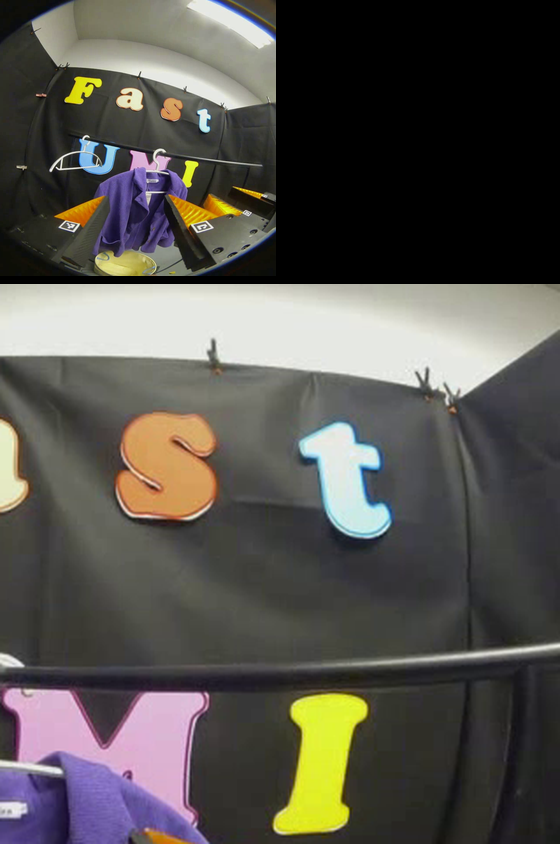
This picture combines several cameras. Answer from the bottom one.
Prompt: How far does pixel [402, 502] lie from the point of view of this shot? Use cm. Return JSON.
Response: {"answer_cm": 124.1}

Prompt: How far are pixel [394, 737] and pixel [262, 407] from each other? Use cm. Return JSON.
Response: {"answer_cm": 79.8}

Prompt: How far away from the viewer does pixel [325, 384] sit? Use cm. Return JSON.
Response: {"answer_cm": 130.2}

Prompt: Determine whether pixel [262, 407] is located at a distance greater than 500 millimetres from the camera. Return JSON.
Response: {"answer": true}

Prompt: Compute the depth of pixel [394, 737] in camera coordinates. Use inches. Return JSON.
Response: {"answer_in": 40.5}

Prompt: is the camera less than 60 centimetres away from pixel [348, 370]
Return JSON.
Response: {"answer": false}

